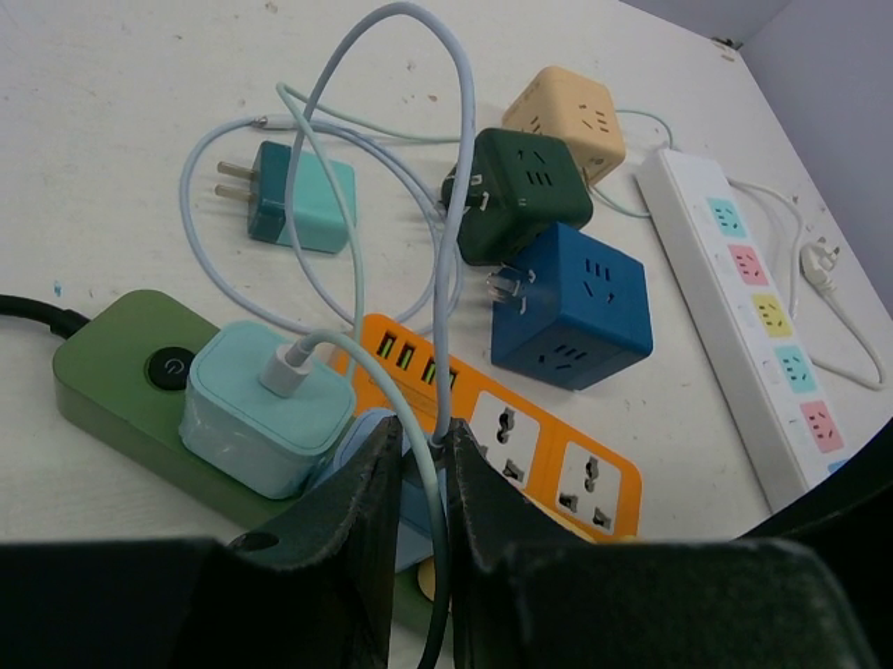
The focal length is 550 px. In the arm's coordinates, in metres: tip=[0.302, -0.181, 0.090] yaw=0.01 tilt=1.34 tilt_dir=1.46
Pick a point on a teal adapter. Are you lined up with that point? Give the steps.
Teal adapter: pixel (267, 404)
Spot straight below the gripper: (425, 428)
Gap right in the image ≈ -0.040 m
Gap up in the image ≈ 0.005 m
Image right, in the arm's axes = (cos(yaw), sin(yaw)) = (cos(0.01), sin(0.01)) = (1.000, 0.010)
Image up, in the arm's axes = (-sin(yaw), cos(yaw)) = (-0.010, 1.000)
Move = gap right × image right + gap up × image up = -0.040 × (1.000, 0.010) + 0.005 × (-0.010, 1.000) = (-0.040, 0.005) m
New position = tip + move = (0.302, -0.181) + (-0.040, 0.005) = (0.262, -0.176) m
Length of the move = √((-0.040)² + 0.005²) = 0.040 m
Lined up (within 0.02 m)? 0.040 ≥ 0.02, so no
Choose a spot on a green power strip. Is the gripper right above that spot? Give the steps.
Green power strip: pixel (113, 374)
Spot straight below the gripper: (425, 428)
Gap right in the image ≈ -0.083 m
Gap up in the image ≈ 0.024 m
Image right, in the arm's axes = (cos(yaw), sin(yaw)) = (cos(0.01), sin(0.01)) = (1.000, 0.010)
Image up, in the arm's axes = (-sin(yaw), cos(yaw)) = (-0.010, 1.000)
Move = gap right × image right + gap up × image up = -0.083 × (1.000, 0.010) + 0.024 × (-0.010, 1.000) = (-0.083, 0.023) m
New position = tip + move = (0.302, -0.181) + (-0.083, 0.023) = (0.219, -0.158) m
Length of the move = √((-0.083)² + 0.023²) = 0.086 m
Lined up (within 0.02 m)? 0.086 ≥ 0.02, so no
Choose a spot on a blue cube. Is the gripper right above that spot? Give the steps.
Blue cube: pixel (572, 298)
Spot straight below the gripper: (425, 428)
Gap right in the image ≈ 0.089 m
Gap up in the image ≈ 0.086 m
Image right, in the arm's axes = (cos(yaw), sin(yaw)) = (cos(0.01), sin(0.01)) = (1.000, 0.010)
Image up, in the arm's axes = (-sin(yaw), cos(yaw)) = (-0.010, 1.000)
Move = gap right × image right + gap up × image up = 0.089 × (1.000, 0.010) + 0.086 × (-0.010, 1.000) = (0.088, 0.087) m
New position = tip + move = (0.302, -0.181) + (0.088, 0.087) = (0.390, -0.094) m
Length of the move = √(0.088² + 0.087²) = 0.124 m
Lined up (within 0.02 m)? 0.124 ≥ 0.02, so no
